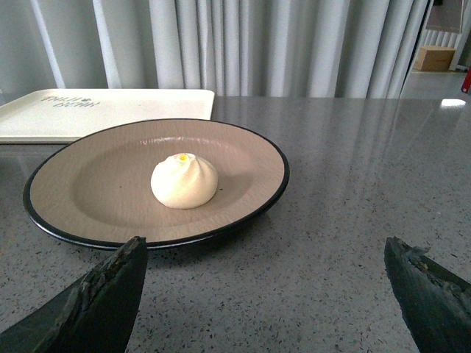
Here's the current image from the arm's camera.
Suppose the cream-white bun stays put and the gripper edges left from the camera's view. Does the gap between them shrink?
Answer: yes
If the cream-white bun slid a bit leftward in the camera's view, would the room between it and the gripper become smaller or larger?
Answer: larger
